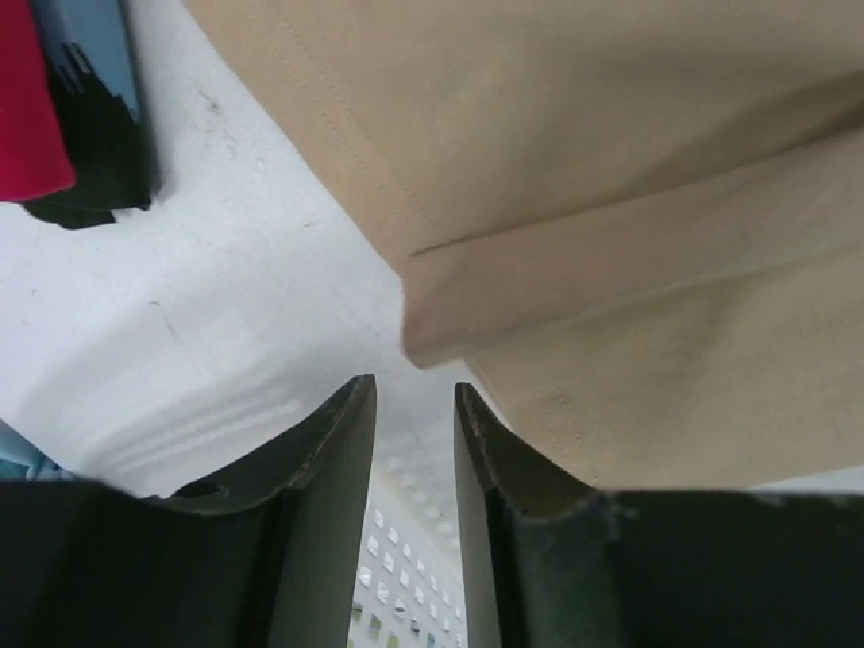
Ignoring sideways offset, the tan cloth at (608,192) is ahead of the fingertips along the tool axis by 0.04 m.
Measured sideways from the fingers, the position of the tan cloth is 0.05 m to the right.
